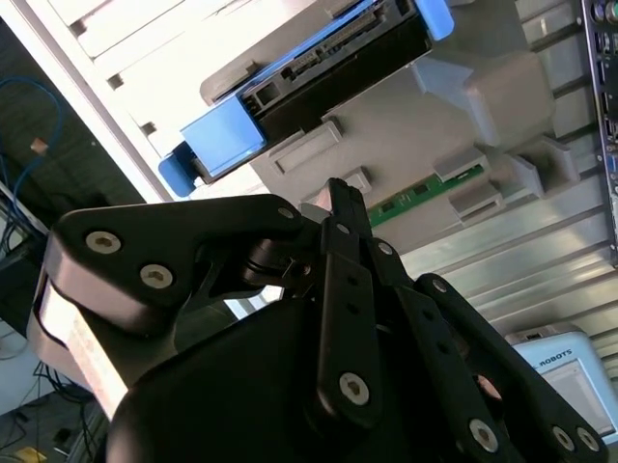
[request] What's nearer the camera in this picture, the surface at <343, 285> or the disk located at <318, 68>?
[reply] Pretty sure it's the surface at <343, 285>.
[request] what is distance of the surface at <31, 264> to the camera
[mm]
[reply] I'd estimate 947 millimetres.
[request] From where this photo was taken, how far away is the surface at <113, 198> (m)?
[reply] Close to 1.202 metres.
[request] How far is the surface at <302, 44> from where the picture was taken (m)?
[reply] That's 0.170 metres.
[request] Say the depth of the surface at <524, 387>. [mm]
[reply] Looks like 90 millimetres.
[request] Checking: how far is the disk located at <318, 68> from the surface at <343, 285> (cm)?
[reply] Approximately 8.4 centimetres.
